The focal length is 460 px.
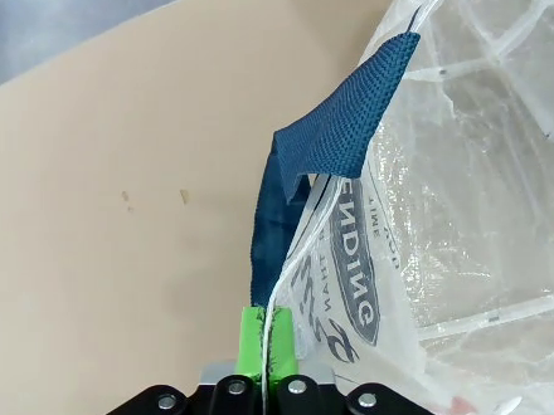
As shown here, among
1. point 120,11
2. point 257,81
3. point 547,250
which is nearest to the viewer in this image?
point 547,250

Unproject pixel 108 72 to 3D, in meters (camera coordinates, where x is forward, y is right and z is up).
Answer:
(0.421, -0.167, 0.135)

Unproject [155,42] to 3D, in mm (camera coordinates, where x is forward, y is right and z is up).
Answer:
(417, -119, 162)

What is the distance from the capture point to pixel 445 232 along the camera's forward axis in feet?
1.16

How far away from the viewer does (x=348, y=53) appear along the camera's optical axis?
0.40 metres

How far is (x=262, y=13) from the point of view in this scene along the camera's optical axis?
40.6 centimetres

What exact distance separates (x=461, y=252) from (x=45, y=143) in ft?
1.33

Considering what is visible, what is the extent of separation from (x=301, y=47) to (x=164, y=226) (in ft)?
0.68

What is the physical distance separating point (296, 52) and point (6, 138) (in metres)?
0.32

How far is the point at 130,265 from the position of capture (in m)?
0.41

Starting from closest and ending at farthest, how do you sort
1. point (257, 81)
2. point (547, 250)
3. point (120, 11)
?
point (547, 250), point (257, 81), point (120, 11)

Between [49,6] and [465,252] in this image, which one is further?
[49,6]

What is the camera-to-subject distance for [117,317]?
0.41m

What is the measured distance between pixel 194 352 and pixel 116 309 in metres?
0.09

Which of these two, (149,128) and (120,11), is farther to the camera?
(120,11)

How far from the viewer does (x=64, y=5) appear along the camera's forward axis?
1441 mm

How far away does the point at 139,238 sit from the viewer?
1.352 feet

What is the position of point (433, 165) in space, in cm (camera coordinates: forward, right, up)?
(36.0, 12.9, 3.4)

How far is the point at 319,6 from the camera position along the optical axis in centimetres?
40.1

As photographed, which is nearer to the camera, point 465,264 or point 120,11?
point 465,264

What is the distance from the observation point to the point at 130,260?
0.41 meters

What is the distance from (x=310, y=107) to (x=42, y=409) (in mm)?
421

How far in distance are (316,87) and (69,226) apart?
0.894 feet
